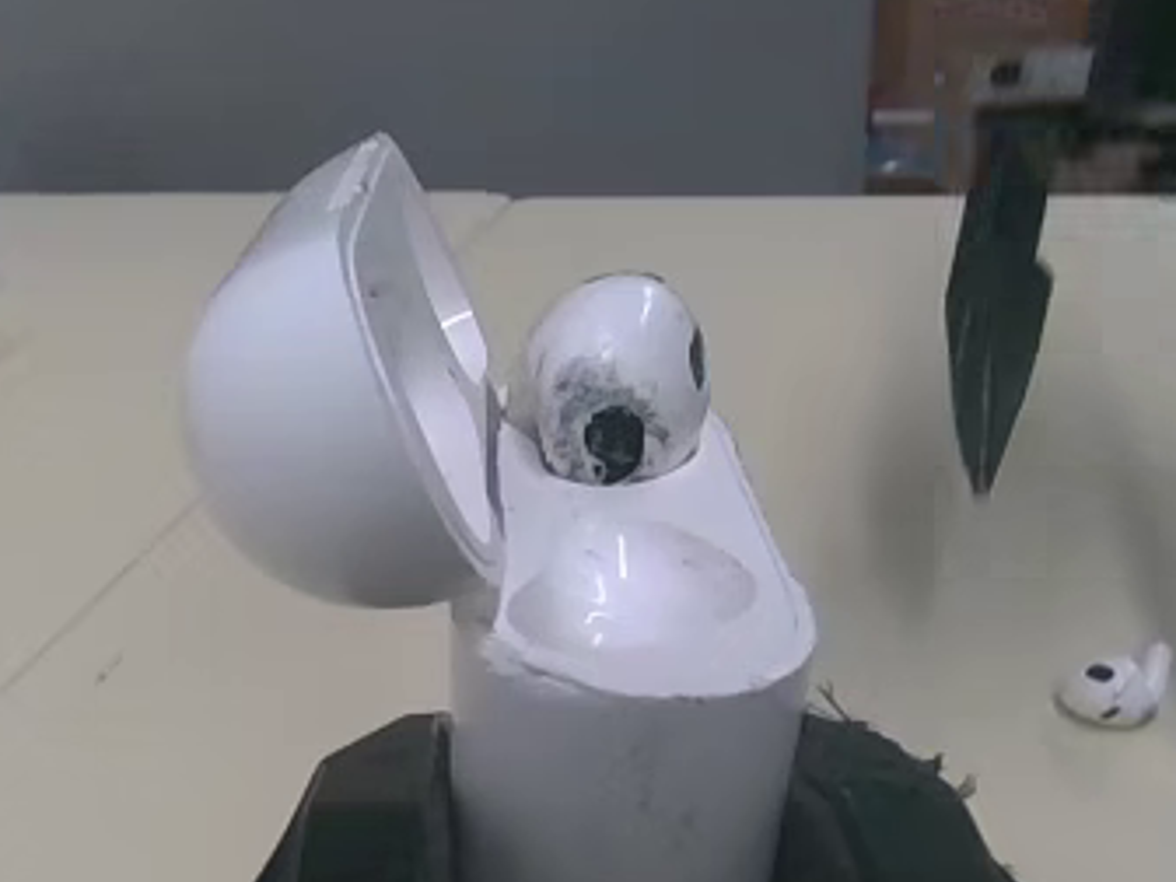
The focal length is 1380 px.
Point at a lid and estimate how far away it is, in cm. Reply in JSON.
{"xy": [341, 414], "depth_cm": 6.9}
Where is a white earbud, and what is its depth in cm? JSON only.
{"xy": [1121, 694], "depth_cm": 27.9}
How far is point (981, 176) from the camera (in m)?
0.27
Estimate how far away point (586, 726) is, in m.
0.07
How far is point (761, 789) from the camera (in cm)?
7.7
